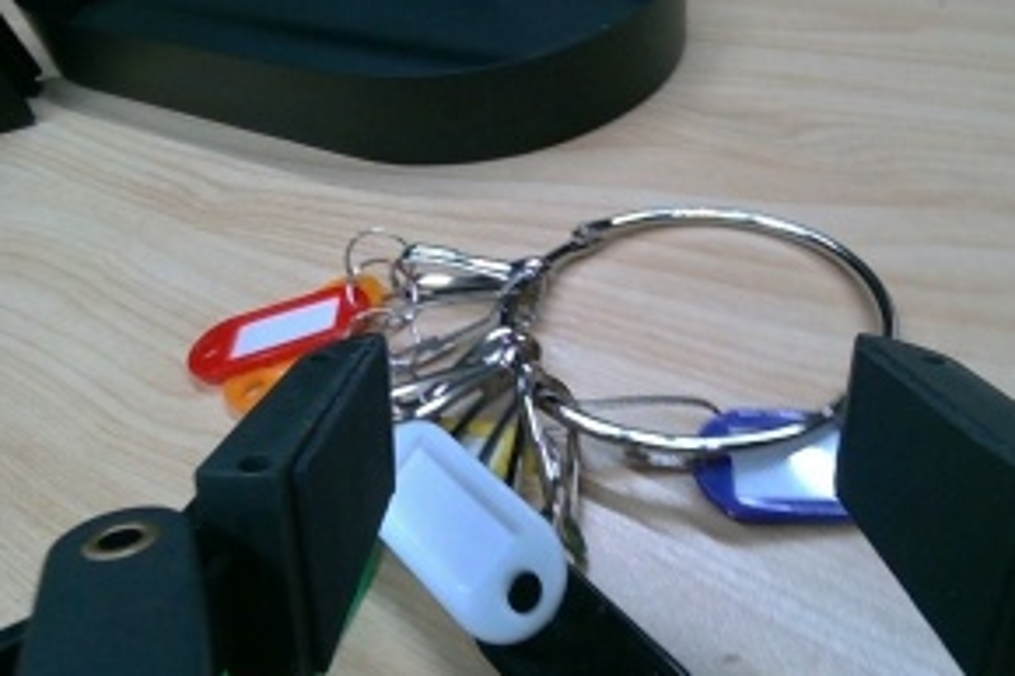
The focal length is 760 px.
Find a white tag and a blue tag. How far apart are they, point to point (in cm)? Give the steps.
White tag: at (467, 534), depth ≈ 12.7 cm
Blue tag: at (771, 481), depth ≈ 14.0 cm
Offset in the image plane ≈ 5.5 cm
Depth offset = 14.0 - 12.7 = 1.3 cm
Distance = √(offset in the image plane² + depth offset²) = √(5.5² + 1.3²) = 5.7 cm
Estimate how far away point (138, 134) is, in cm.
27.4
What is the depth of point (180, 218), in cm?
23.4
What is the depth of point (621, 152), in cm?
23.2
